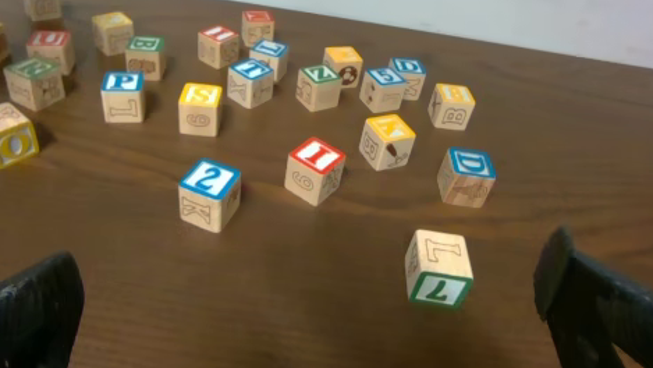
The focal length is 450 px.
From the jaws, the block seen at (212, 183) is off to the left as seen in the photo.
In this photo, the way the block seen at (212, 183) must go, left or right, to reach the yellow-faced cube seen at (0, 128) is left.
